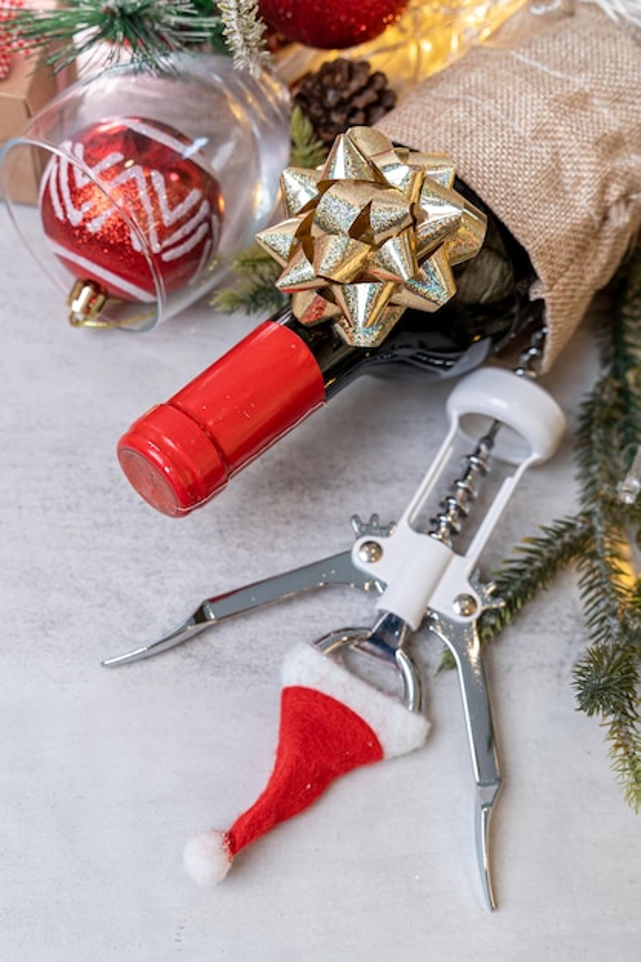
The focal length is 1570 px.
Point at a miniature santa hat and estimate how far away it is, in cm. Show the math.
Position in the image: (311, 752)
Edges: (194, 878), (372, 687)
Apparent size = √((372 - 194)² + (878 - 687)²) = 261 px
Actual size ≈ 8.6 cm
Depth = focal length · actual size / apparent size = 1570 · 8.6 / 261 = 51.7 cm
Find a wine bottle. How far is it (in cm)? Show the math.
Position in the image: (318, 374)
Edges: (125, 472), (531, 269)
Apparent size = √((531 - 125)² + (472 - 269)²) = 454 px
Actual size ≈ 14.2 cm
Depth = focal length · actual size / apparent size = 1570 · 14.2 / 454 = 49.1 cm
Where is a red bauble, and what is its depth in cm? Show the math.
Position in the image: (128, 200)
Edges: (62, 148), (203, 269)
Apparent size = √((203 - 62)² + (269 - 148)²) = 186 px
Actual size ≈ 6.5 cm
Depth = focal length · actual size / apparent size = 1570 · 6.5 / 186 = 54.9 cm
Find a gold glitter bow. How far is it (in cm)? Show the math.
Position in the image: (371, 235)
Edges: (291, 294), (454, 174)
Apparent size = √((454 - 291)² + (294 - 174)²) = 202 px
Actual size ≈ 6.2 cm
Depth = focal length · actual size / apparent size = 1570 · 6.2 / 202 = 48.2 cm
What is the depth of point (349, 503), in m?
0.574
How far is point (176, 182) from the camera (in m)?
0.548
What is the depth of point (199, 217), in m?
0.556
